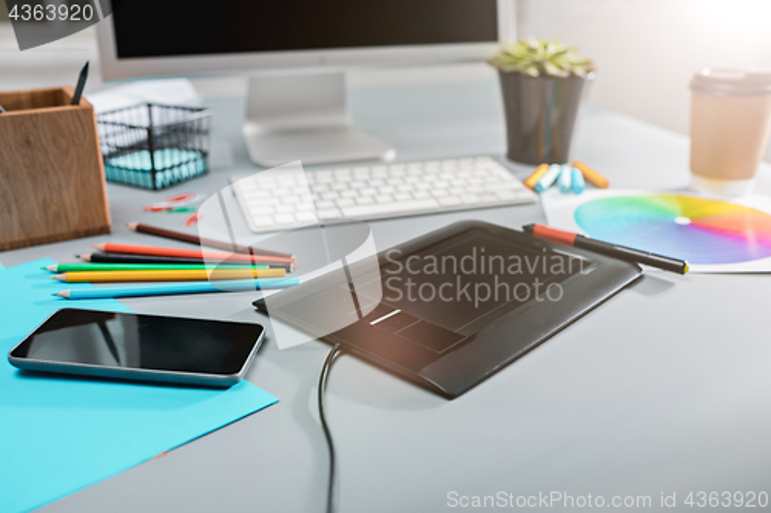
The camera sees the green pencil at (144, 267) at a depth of 68.3 cm.
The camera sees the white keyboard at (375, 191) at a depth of 82.4 cm.
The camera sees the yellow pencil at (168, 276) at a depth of 67.7 cm.
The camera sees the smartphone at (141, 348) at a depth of 57.6 cm.
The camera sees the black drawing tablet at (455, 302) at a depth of 64.0 cm.
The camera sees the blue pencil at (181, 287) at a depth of 66.1 cm.
